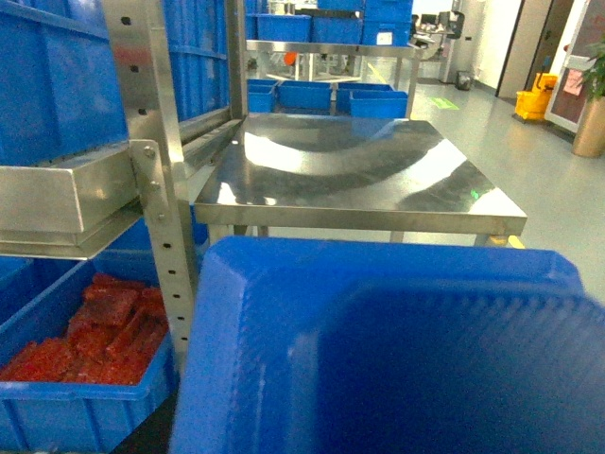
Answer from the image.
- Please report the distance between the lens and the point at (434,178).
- 75.5 cm
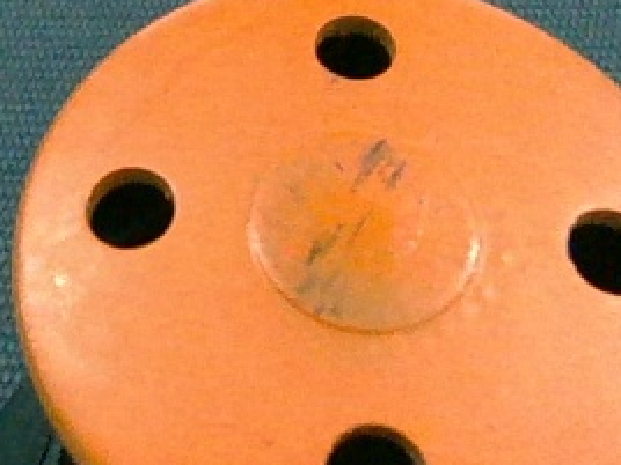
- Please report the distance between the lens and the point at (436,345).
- 6.5 cm
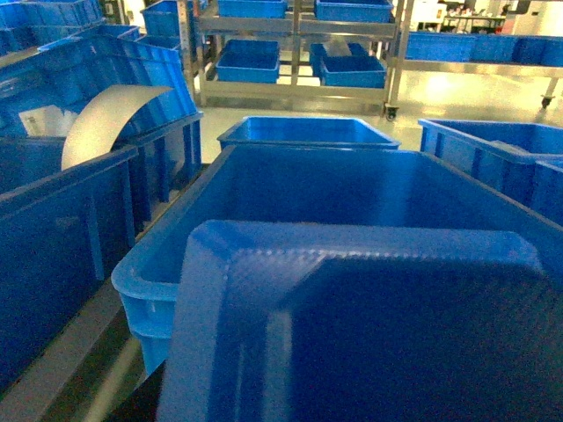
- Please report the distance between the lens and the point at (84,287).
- 42.6 cm
